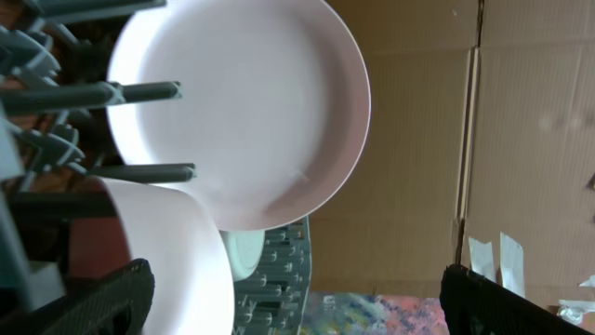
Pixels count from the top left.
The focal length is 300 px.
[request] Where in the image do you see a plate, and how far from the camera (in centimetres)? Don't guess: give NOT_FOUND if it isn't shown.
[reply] x=242, y=102, 23.1 cm
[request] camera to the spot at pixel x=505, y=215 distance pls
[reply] Around 67.8 cm.
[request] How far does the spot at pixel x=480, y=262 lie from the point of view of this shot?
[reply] Its depth is about 71.7 cm.
